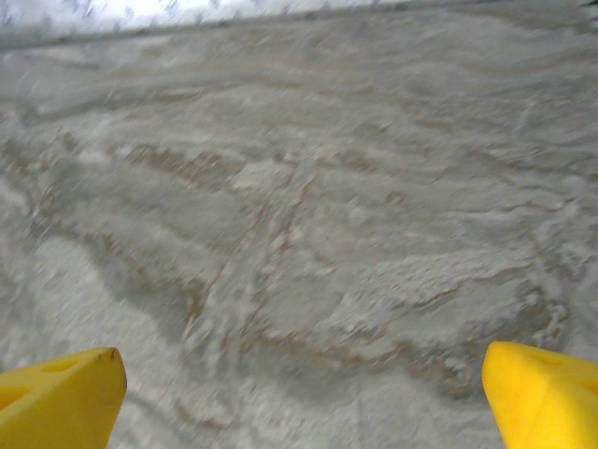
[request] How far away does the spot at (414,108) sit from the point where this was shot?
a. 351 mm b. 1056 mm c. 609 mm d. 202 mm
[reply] a.
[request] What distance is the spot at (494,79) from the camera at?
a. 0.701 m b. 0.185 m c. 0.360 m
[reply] c.
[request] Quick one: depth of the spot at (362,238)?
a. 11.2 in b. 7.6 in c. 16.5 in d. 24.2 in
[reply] a.
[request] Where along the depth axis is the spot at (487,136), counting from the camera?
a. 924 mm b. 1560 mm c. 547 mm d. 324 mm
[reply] d.
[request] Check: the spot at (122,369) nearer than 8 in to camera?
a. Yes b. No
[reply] a.
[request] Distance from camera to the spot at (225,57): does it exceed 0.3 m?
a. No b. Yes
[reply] b.
